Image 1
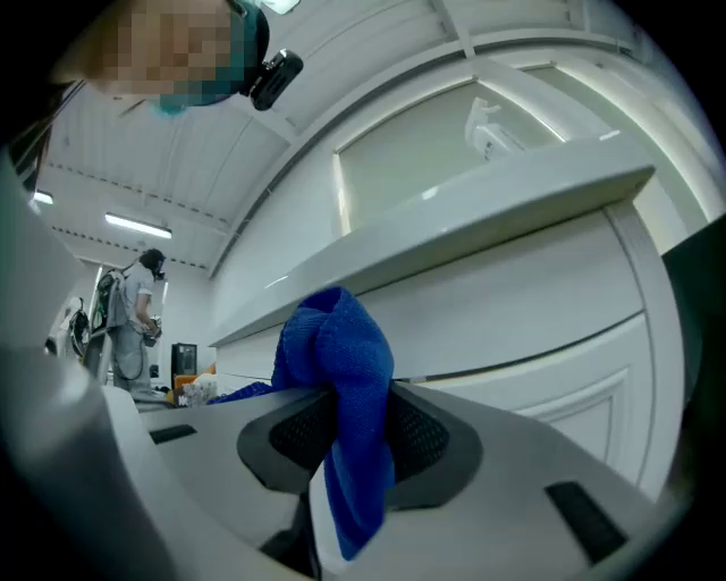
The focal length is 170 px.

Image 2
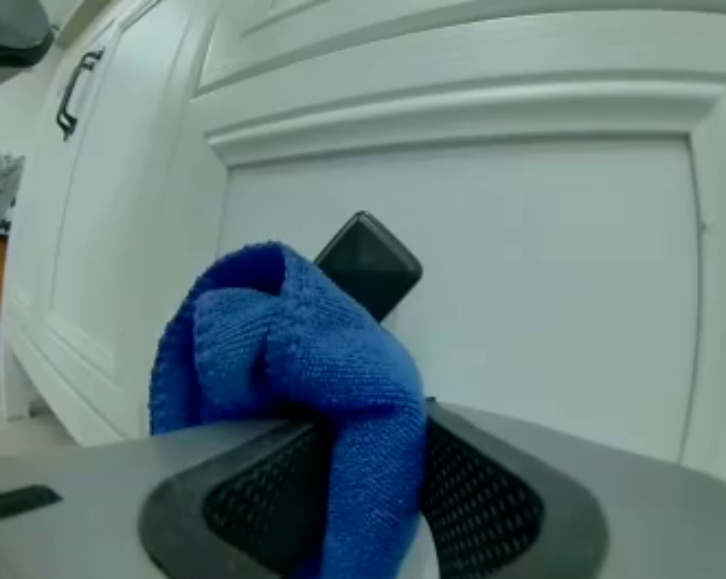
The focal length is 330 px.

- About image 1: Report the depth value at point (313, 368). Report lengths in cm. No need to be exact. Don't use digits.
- Nine centimetres.
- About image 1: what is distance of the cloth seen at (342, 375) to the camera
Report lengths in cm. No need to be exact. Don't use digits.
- Nine centimetres.
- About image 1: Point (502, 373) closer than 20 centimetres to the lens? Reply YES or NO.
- YES.
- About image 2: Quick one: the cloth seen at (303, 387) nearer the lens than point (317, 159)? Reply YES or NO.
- YES.
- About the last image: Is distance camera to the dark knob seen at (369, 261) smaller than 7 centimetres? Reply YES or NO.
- NO.
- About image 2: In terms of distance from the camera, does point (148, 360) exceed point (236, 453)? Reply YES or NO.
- YES.
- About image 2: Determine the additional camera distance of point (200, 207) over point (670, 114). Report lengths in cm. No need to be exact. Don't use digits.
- Nine centimetres.
